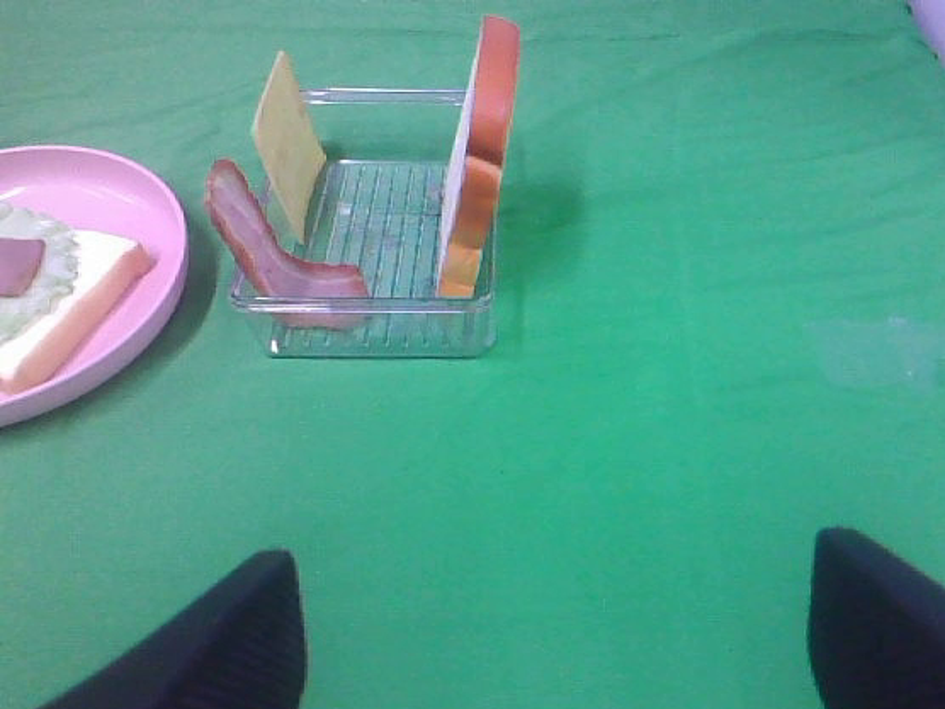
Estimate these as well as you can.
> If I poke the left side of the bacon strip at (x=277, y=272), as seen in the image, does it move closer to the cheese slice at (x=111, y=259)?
No
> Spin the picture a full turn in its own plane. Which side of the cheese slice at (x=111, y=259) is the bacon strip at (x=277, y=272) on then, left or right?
Right
